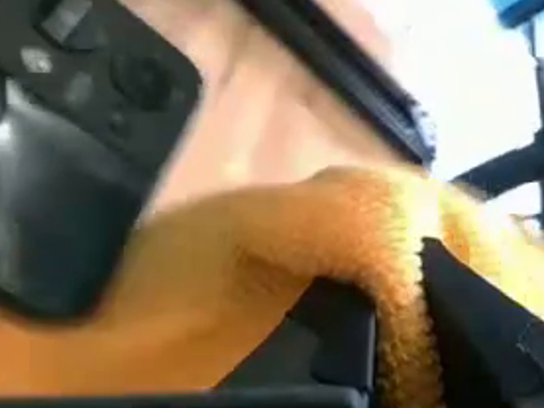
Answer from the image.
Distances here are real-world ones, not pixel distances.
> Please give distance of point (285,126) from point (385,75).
197 mm
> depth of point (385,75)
718 mm
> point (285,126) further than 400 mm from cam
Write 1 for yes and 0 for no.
1
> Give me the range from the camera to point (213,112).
521 mm
